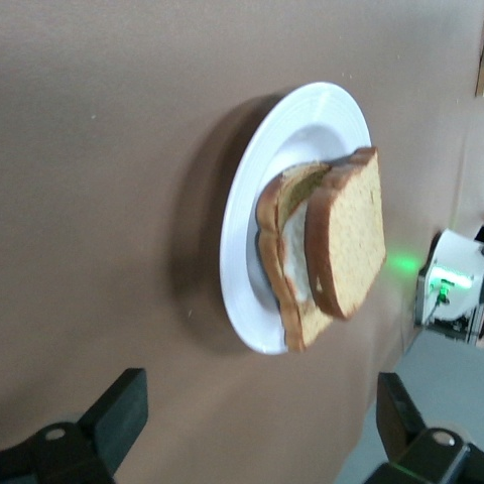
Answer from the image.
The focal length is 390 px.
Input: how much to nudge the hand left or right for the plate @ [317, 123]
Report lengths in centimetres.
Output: Right by 3.3 centimetres.
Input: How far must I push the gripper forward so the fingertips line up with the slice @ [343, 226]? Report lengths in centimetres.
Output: 12.4 centimetres.
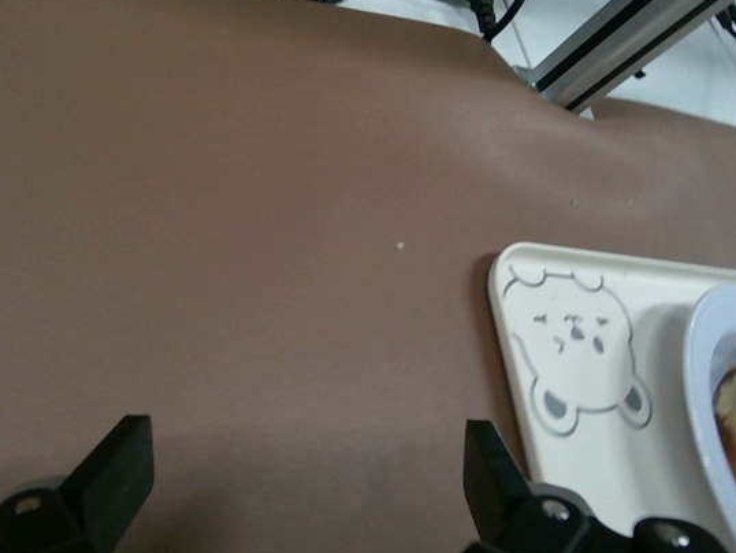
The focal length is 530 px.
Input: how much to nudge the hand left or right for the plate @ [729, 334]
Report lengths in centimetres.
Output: Right by 27.5 centimetres.
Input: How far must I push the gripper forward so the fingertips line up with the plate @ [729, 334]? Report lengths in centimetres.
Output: 19.7 centimetres.
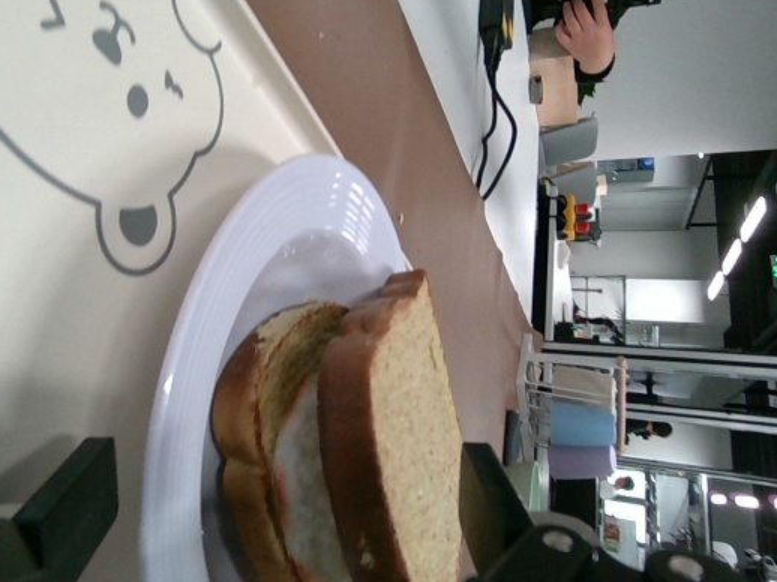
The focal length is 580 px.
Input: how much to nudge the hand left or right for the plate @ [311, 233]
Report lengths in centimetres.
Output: Right by 0.4 centimetres.
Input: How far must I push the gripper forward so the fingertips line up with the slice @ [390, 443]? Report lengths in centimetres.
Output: 4.1 centimetres.
